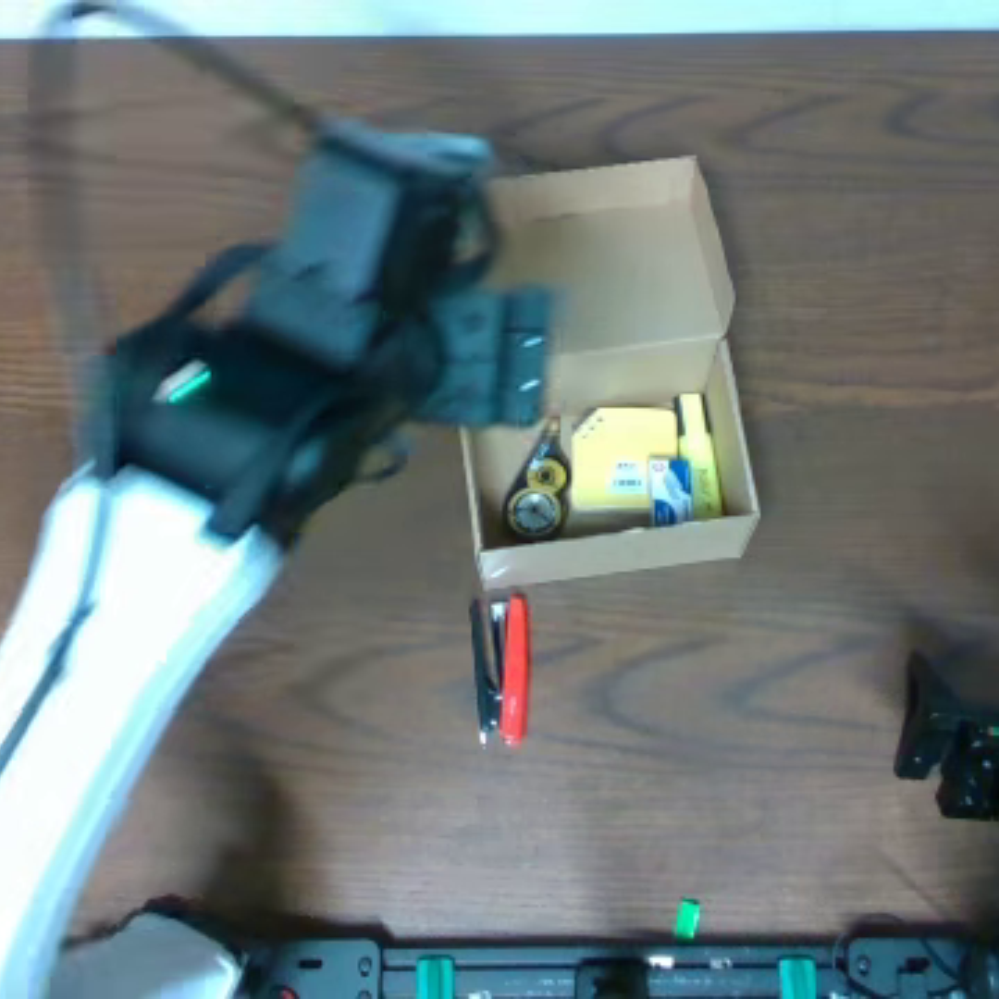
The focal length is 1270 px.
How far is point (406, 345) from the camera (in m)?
0.531
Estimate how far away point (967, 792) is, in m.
0.733
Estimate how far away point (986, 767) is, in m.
0.720
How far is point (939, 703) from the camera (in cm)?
72.5
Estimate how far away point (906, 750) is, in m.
0.748
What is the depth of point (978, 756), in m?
0.714
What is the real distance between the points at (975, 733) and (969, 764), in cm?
2.0
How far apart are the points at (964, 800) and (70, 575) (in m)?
0.534
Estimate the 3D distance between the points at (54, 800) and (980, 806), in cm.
53.9
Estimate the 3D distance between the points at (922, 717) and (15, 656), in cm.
50.7
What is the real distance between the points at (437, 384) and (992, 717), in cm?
37.9
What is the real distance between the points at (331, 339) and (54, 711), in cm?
16.0
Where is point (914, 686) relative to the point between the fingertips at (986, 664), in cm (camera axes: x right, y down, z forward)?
-5.1, 1.1, -1.9
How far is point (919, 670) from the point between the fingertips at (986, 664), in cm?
6.1
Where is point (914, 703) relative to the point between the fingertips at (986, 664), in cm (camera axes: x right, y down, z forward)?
-5.3, 2.1, -2.5
